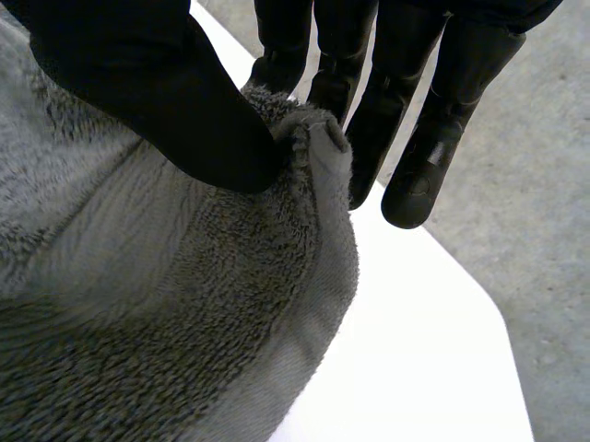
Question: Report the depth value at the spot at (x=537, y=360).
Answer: about 53.1 centimeters

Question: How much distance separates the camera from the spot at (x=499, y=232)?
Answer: about 50.3 centimeters

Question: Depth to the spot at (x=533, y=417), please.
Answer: about 55.8 centimeters

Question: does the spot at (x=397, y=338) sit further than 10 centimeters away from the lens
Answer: yes

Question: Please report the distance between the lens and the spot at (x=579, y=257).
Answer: about 47.3 centimeters

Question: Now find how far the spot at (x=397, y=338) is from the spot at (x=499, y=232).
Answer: about 32.0 centimeters

